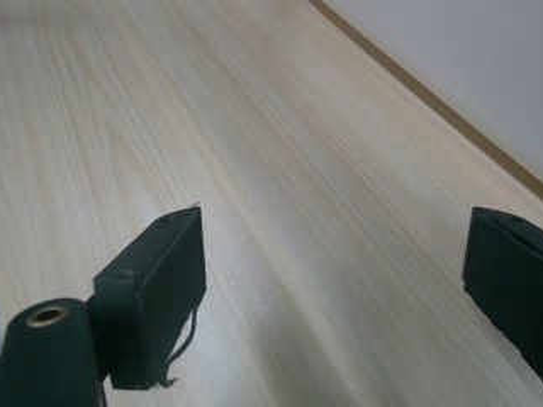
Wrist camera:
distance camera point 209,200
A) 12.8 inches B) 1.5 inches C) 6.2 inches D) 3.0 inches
C) 6.2 inches
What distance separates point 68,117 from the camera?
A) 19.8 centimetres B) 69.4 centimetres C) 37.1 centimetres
A) 19.8 centimetres
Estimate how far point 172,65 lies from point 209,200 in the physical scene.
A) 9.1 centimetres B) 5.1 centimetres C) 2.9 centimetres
A) 9.1 centimetres
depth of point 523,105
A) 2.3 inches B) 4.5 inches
B) 4.5 inches
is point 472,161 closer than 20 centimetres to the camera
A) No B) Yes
B) Yes
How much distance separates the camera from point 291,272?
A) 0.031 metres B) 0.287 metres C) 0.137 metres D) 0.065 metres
C) 0.137 metres
